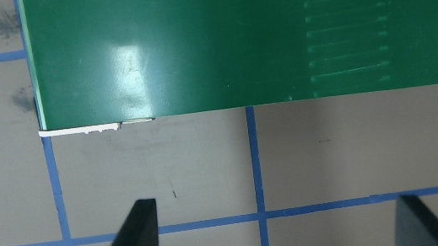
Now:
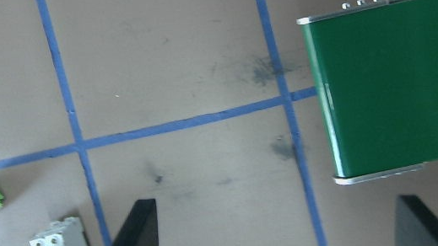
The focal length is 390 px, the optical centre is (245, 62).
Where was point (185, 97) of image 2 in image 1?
out of view
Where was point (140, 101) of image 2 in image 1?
out of view
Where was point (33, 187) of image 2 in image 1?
out of view
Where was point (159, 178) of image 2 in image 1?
out of view
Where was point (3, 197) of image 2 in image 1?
out of view
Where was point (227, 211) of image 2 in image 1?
out of view
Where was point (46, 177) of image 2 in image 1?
out of view
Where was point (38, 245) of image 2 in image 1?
out of view
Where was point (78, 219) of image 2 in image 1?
out of view
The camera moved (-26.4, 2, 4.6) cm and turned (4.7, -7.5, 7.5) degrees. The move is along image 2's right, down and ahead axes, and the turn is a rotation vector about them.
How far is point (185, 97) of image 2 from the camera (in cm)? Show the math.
In image 1: out of view, so can't triangulate
Depth ≈ 43.1 cm
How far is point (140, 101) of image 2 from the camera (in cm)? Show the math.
In image 1: out of view, so can't triangulate
Depth ≈ 43.5 cm
